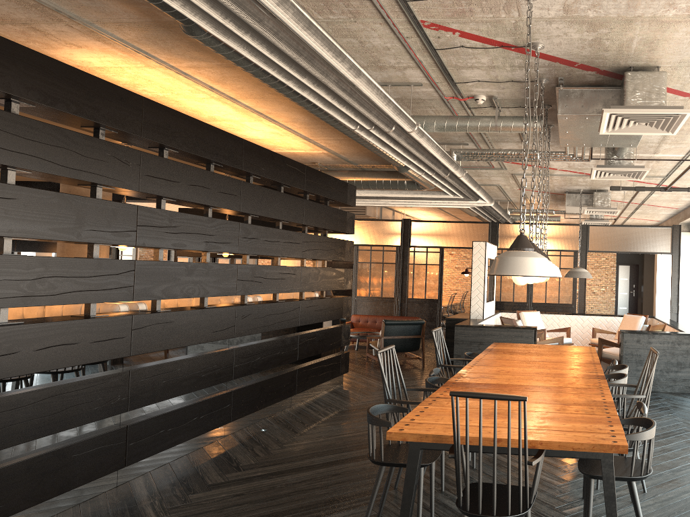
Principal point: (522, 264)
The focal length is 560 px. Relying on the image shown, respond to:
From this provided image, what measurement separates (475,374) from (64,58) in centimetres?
395

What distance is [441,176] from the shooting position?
21.6 feet

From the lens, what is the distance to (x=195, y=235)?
4.56m

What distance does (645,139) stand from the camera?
616 cm

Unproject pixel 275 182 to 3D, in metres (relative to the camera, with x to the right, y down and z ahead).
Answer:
(-2.60, -0.85, 5.87)

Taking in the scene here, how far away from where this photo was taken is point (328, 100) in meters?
3.85

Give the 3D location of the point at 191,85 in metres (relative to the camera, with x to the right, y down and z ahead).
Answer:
(-2.85, -1.53, 4.80)

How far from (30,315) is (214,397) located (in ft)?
4.74

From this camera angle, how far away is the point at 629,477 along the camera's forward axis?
10.1ft

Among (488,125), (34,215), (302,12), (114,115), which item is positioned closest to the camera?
(302,12)

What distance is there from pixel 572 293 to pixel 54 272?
10617 millimetres

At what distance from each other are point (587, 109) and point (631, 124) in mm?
467

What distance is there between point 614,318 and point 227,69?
8.48 m

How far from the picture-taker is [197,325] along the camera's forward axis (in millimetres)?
4610

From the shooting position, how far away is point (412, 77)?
174 inches

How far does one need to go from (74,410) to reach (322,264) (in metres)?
3.87

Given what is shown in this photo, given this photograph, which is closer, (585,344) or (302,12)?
(302,12)

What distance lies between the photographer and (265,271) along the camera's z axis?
562 cm

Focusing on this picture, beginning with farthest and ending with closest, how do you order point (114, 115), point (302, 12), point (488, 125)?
point (488, 125), point (114, 115), point (302, 12)

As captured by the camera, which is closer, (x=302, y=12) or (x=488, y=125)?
(x=302, y=12)

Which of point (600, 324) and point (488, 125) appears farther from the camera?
point (600, 324)

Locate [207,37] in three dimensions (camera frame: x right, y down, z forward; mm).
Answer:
(-1712, -1232, 3041)

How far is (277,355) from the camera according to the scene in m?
5.91
